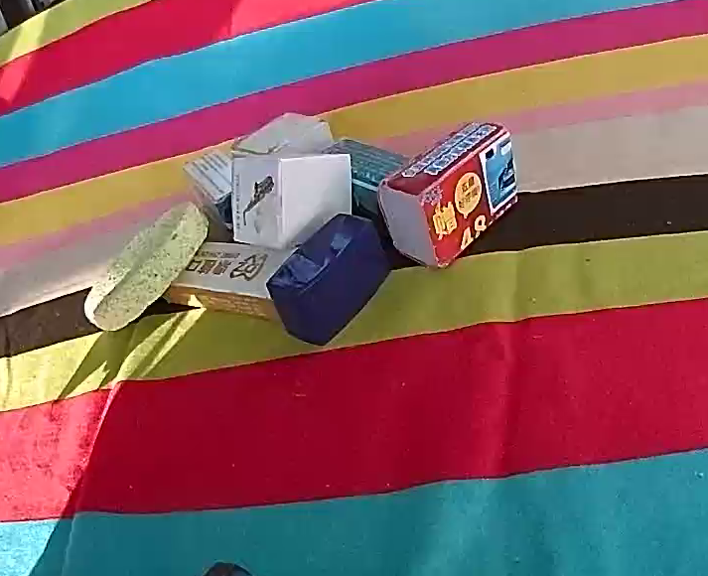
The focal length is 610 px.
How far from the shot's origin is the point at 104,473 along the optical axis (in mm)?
235

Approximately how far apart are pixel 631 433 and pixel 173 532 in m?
0.163

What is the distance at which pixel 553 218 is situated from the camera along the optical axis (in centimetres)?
26.5

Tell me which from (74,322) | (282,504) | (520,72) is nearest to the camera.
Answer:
(282,504)

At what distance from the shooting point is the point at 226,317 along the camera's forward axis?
281 millimetres

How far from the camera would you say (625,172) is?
277 mm

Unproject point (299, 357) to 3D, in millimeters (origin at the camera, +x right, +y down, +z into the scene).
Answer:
(-22, 27, 247)

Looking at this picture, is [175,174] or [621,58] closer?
[621,58]

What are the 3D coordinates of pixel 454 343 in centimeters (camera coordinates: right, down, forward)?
(3.8, 2.1, 22.6)

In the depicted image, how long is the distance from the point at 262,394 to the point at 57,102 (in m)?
0.422

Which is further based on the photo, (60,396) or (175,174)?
(175,174)

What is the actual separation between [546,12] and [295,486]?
354 mm

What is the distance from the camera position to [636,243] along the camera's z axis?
23.7 centimetres

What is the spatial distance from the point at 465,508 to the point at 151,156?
1.226ft

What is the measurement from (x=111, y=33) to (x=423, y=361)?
46.1 centimetres

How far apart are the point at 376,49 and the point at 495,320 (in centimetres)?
27.4

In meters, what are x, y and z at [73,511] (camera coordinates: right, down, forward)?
(-0.123, 0.085, 0.226)

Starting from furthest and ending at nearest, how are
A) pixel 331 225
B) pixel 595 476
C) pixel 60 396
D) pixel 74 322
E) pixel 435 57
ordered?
pixel 435 57, pixel 74 322, pixel 60 396, pixel 331 225, pixel 595 476

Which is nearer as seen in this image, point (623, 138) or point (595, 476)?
point (595, 476)

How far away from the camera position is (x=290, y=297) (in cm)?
23.7

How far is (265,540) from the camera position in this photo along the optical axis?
7.39 inches

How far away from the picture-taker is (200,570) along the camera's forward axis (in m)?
0.187

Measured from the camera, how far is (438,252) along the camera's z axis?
0.250 m
